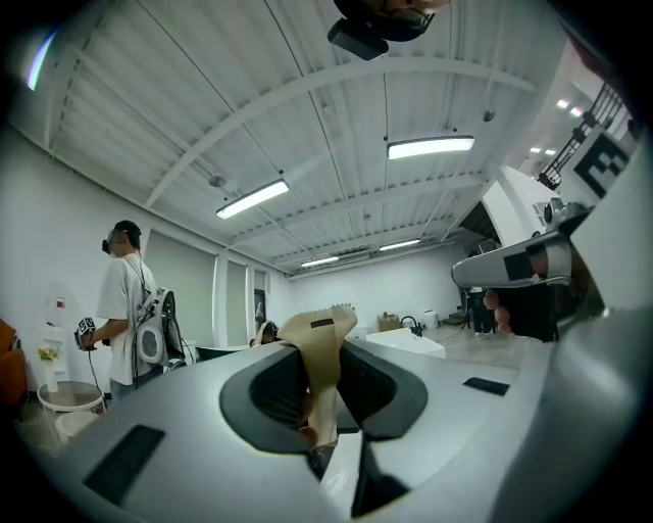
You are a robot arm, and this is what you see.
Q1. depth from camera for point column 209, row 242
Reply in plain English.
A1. From where the picture was taken, point column 209, row 242 is about 288.9 centimeters away.

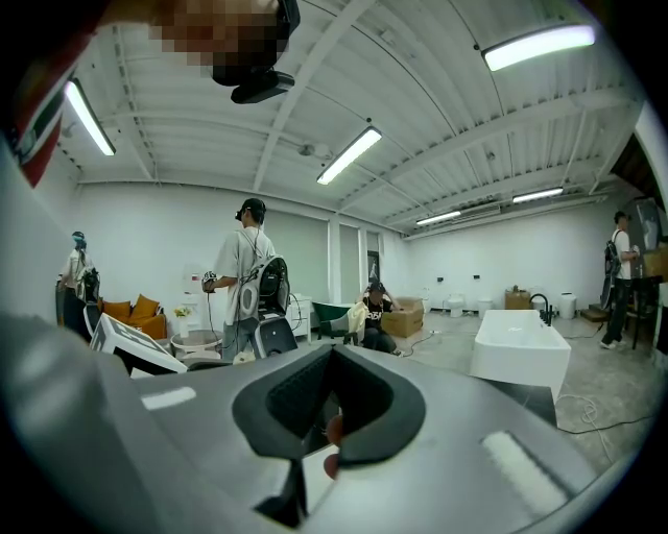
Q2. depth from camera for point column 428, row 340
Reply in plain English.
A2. From where the picture was taken, point column 428, row 340 is about 233.1 centimeters away.

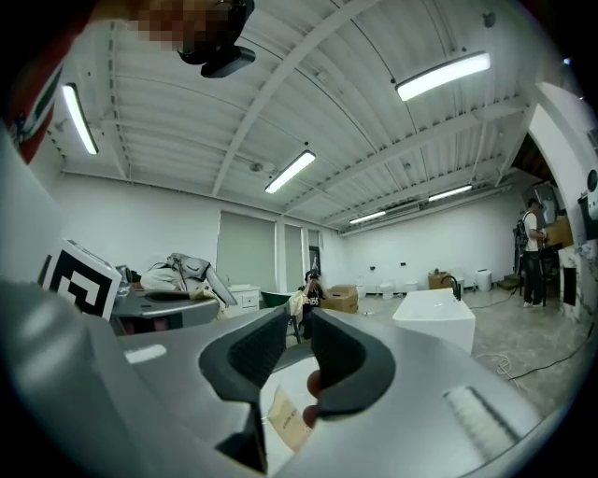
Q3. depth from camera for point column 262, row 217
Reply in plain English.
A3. From where the picture was taken, point column 262, row 217 is about 366.3 centimeters away.

